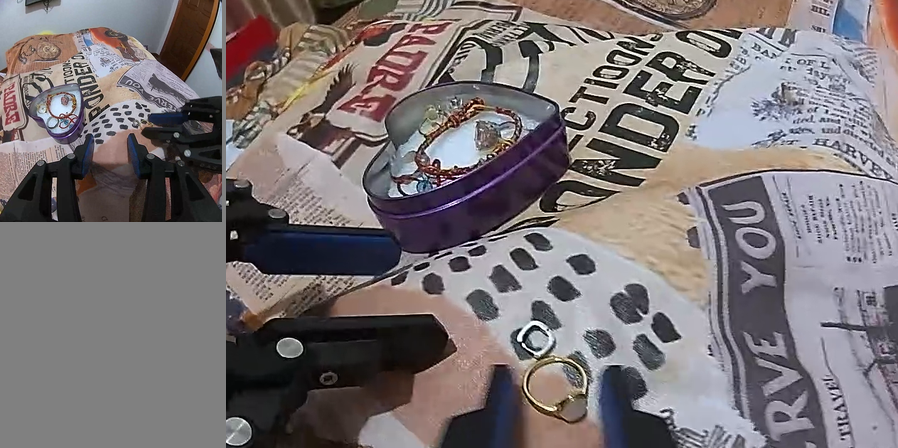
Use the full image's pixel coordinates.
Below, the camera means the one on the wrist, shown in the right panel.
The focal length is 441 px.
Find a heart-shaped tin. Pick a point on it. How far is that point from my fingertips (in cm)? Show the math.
Where the fingertips would meet: pixel (553, 394), depth: about 12.9 cm
Heart-shaped tin: pixel (485, 206), depth: about 19.4 cm
Ahead = object depth - fingertip depth = 19.4 - 12.9 = 6.5 cm
Right of the fingertips: about -3.0 cm
Down from the fingertips: about -6.6 cm
Straight-line distance = sqrt(ahead^2 + right^2 + down^2) = sqrt(6.5^2 + (-3.0)^2 + (-6.6)^2) = 9.7 cm
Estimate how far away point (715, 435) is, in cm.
11.0
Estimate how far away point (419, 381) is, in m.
0.127
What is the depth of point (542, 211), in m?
0.209
